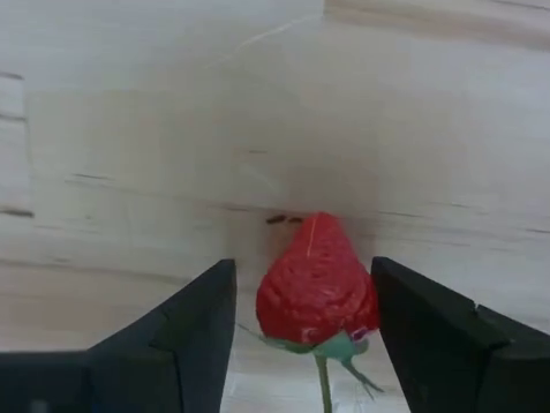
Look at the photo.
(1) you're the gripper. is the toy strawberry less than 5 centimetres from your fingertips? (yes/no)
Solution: Yes.
